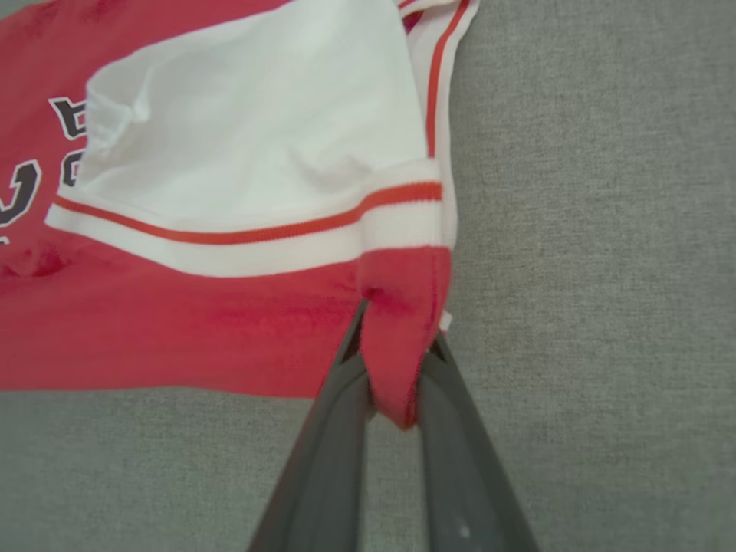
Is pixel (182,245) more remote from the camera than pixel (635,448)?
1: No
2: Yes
2
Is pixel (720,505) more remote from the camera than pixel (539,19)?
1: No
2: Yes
1
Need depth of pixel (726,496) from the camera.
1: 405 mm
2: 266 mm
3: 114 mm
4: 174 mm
3
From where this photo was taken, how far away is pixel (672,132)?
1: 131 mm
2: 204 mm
1
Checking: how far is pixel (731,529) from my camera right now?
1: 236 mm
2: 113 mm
2
